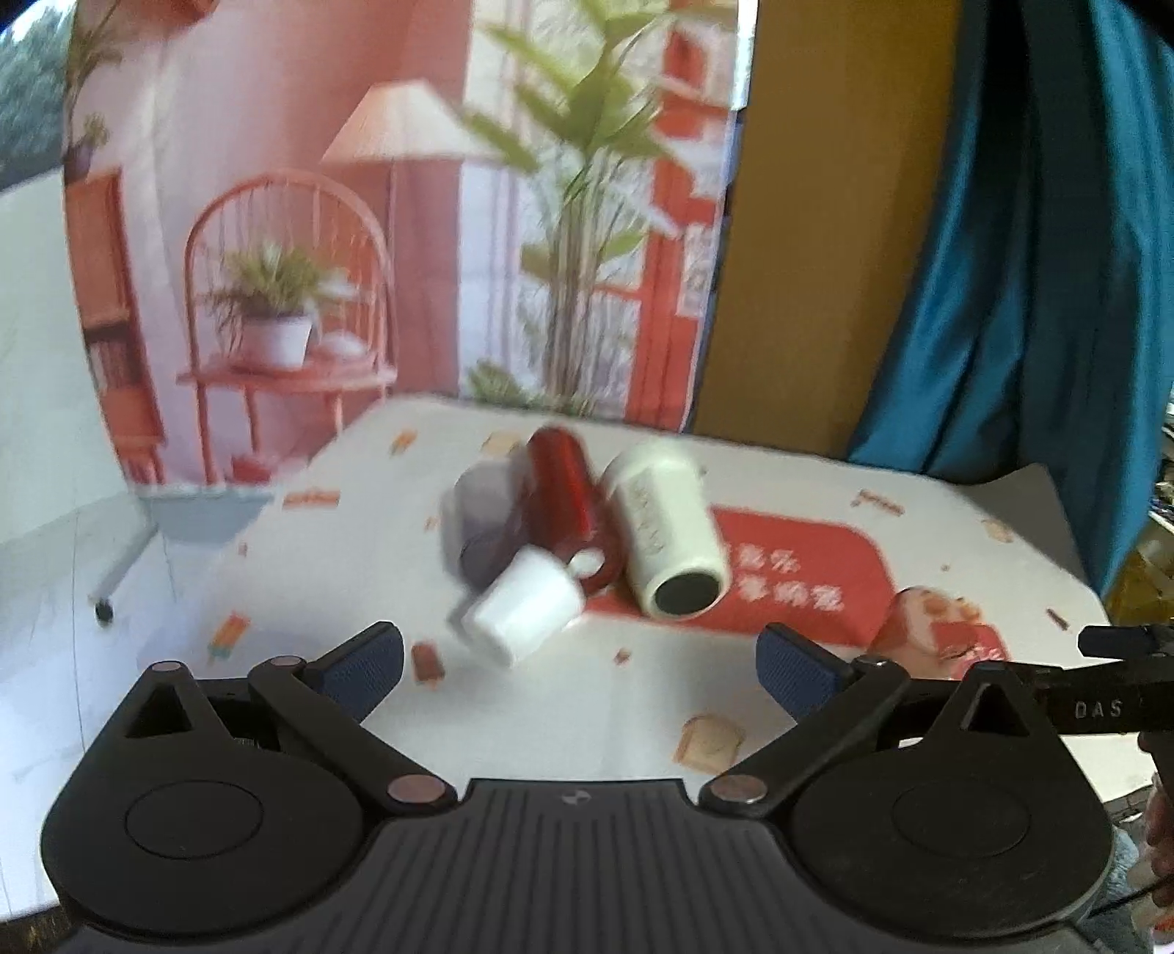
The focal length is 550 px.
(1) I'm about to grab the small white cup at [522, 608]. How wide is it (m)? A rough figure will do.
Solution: Approximately 0.05 m
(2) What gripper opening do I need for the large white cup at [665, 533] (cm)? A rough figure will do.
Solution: Approximately 7 cm
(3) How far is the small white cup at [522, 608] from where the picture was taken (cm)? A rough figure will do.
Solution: Approximately 36 cm
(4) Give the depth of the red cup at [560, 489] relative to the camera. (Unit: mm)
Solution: Approximately 470 mm
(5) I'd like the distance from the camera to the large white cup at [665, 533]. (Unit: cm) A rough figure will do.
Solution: Approximately 40 cm
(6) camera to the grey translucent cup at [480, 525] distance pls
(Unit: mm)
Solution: Approximately 414 mm
